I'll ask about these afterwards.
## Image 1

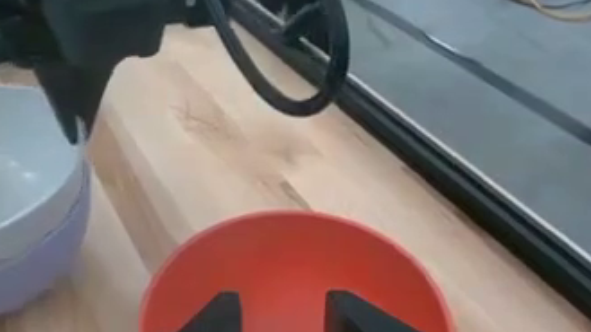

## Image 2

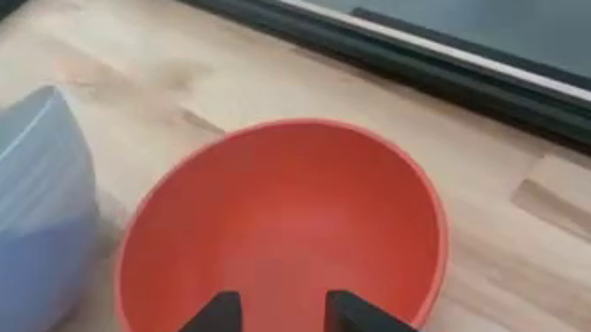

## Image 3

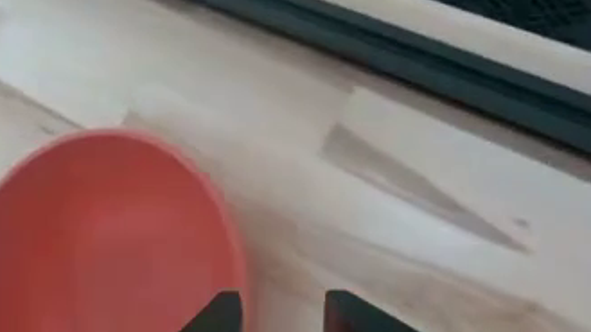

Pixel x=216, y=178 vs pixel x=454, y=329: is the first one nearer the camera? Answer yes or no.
no
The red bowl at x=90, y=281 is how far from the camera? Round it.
It's roughly 12 in from the lens.
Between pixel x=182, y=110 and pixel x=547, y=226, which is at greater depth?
My answer is pixel x=182, y=110.
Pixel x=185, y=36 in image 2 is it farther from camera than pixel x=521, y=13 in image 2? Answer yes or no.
no
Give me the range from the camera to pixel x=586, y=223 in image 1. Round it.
Roughly 66 in.
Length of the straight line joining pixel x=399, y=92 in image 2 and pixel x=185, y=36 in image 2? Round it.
Approximately 8 in.
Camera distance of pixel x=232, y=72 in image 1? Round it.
Its depth is about 23 in.
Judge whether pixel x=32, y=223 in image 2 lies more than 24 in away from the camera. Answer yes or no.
no
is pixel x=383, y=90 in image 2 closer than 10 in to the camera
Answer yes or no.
no
